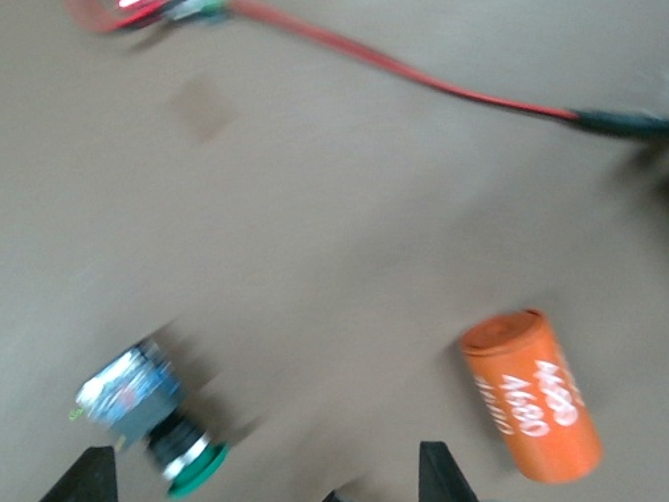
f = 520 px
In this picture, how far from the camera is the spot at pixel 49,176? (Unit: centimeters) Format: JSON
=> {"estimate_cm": 26.3}
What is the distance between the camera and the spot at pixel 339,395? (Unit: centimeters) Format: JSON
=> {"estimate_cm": 28.8}
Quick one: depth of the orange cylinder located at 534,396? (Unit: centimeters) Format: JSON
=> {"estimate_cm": 25.5}
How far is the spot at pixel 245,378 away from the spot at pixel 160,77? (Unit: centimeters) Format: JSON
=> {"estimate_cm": 16.8}
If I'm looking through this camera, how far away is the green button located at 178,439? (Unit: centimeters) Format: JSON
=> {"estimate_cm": 25.5}
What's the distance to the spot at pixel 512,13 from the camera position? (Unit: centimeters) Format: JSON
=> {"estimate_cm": 28.1}
